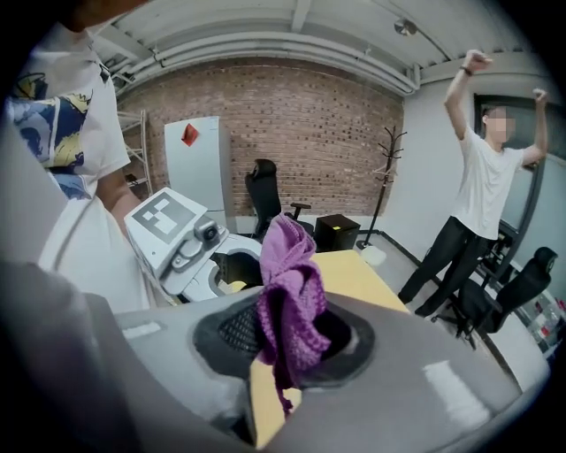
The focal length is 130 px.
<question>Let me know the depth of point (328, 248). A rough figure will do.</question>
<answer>1.5 metres</answer>
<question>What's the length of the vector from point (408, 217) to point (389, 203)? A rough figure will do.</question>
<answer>0.5 metres</answer>
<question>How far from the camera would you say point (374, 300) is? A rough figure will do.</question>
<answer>0.4 metres</answer>
